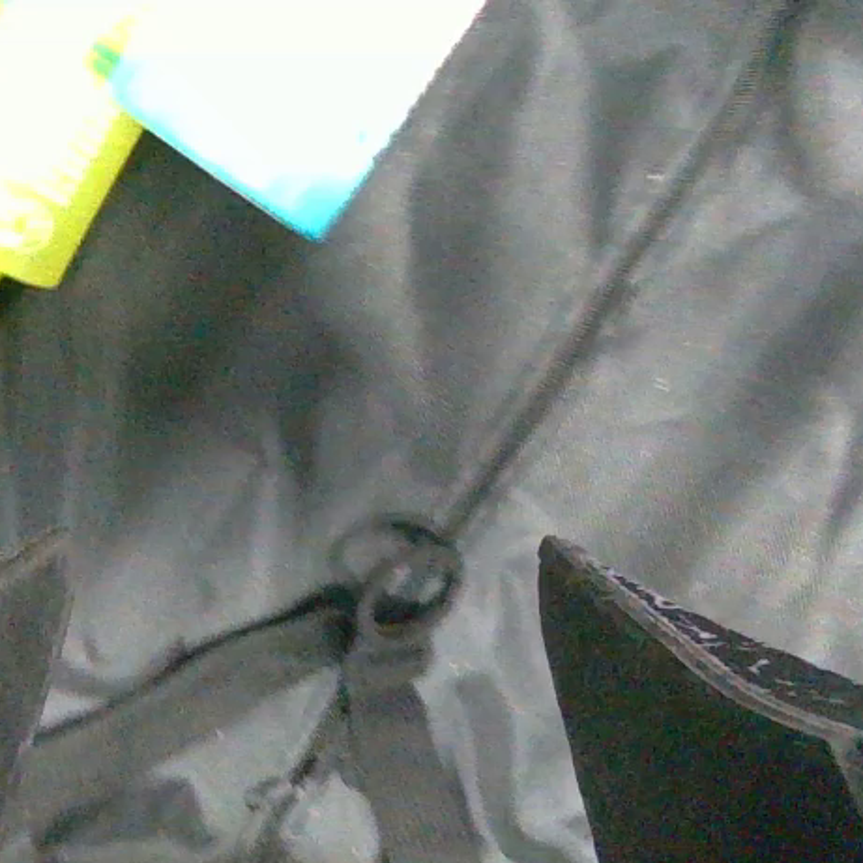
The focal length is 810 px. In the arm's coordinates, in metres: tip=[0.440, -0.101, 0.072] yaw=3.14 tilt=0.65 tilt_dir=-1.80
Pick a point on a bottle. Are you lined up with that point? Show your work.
Bottle: pixel (30, 141)
Going straight down, the gripper lands at: (282, 489)
Offset right in the picture ≈ -0.045 m
Offset up in the picture ≈ 0.072 m
Picture right, in the arm's axes = (cos(yaw), sin(yaw)) = (cos(3.14), sin(3.14)) = (-1.000, 0.002)
Picture up, in the arm's axes = (-sin(yaw), cos(yaw)) = (-0.002, -1.000)
Move = offset right × picture right + offset up × picture up = -0.045 × (-1.000, 0.002) + 0.072 × (-0.002, -1.000) = (0.045, -0.072) m
Goal = tip + move = (0.440, -0.101) + (0.045, -0.072) = (0.485, -0.173) m
Distance to move = √(0.045² + (-0.072)²) = 0.085 m
Lined up (within 0.02 m)? 0.085 ≥ 0.02, so no
